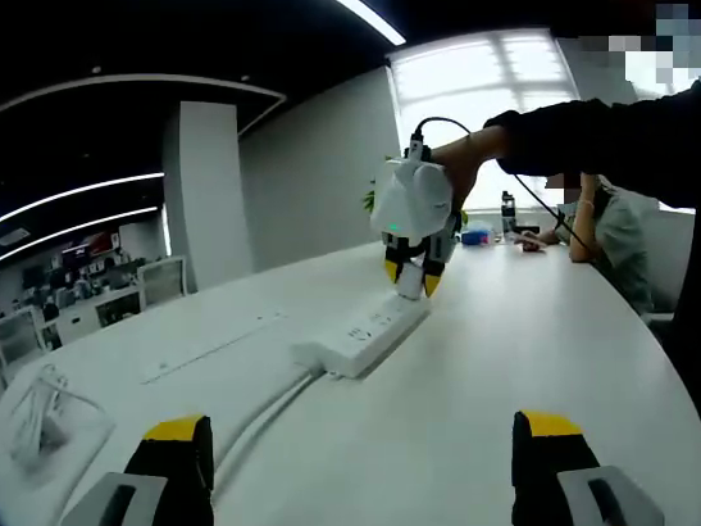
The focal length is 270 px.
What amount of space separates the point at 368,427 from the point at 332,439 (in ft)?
0.092

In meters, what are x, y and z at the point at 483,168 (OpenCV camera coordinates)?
(1.100, -0.816, 1.989)

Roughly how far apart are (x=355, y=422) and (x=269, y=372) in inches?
5.14

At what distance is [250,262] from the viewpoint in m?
2.926

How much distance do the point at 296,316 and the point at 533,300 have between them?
0.401 metres

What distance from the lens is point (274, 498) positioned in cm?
11.2

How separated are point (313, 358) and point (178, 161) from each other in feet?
9.390

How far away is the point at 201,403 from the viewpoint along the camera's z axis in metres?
0.215

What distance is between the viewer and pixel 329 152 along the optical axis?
2.758 m

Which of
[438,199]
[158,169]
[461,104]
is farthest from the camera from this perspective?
[158,169]

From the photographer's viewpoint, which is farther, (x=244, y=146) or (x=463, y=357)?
(x=244, y=146)

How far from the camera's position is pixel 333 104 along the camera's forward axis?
2629 millimetres

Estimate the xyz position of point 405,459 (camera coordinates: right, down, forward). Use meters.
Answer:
(0.035, 0.123, 0.136)

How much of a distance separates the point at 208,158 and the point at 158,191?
3.052 meters

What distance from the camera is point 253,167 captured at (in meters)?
3.493

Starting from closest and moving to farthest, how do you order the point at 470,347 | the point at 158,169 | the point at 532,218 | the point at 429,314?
the point at 470,347
the point at 429,314
the point at 532,218
the point at 158,169

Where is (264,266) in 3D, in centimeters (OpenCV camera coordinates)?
(-118.9, 2.9, 364.4)

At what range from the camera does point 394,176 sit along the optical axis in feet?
0.775

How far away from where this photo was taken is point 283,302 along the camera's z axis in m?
0.555

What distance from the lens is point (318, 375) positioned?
257 millimetres

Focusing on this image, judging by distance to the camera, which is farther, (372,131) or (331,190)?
(331,190)

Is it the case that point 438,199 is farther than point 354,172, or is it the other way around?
point 354,172

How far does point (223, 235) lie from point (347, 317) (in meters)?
2.720
